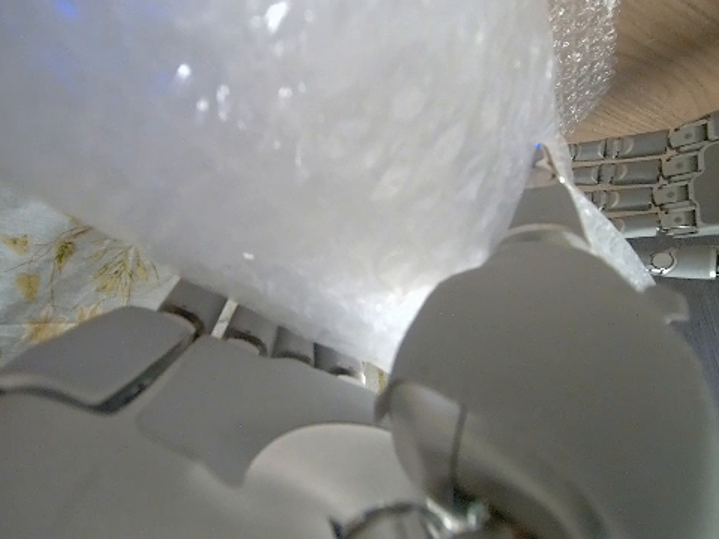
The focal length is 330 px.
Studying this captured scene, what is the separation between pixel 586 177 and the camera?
33.0cm

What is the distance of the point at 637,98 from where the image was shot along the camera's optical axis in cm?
37.3

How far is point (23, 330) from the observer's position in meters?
0.365

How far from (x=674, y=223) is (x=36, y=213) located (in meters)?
0.693

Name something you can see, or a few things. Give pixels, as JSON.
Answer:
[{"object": "roll", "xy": [256, 136]}]

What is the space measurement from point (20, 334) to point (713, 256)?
27.98 inches

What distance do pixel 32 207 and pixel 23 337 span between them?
16.0 centimetres

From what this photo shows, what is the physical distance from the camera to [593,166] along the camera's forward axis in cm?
32.8

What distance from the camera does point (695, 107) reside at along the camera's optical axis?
39.5cm

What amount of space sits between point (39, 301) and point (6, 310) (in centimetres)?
3.5

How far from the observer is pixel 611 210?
12.74 inches

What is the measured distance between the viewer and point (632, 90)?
1.187ft

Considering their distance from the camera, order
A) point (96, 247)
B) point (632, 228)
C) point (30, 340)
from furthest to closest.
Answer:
1. point (96, 247)
2. point (30, 340)
3. point (632, 228)

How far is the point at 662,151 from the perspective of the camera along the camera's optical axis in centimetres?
30.7

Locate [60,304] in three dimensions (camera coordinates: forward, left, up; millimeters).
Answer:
(387, 387, -42)

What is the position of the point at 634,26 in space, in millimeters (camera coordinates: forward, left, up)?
(293, -211, 174)

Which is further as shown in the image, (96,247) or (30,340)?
(96,247)

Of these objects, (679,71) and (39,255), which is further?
(39,255)
